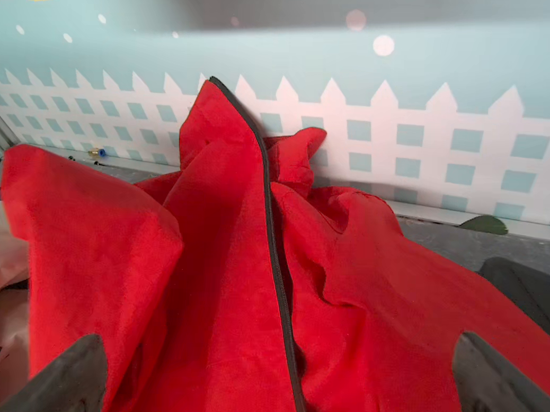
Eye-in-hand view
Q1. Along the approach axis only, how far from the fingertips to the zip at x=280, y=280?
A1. About 18.6 centimeters.

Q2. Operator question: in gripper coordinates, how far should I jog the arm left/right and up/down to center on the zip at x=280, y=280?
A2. Left: 0.2 centimeters / down: 15.3 centimeters.

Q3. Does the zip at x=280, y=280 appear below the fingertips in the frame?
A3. No.

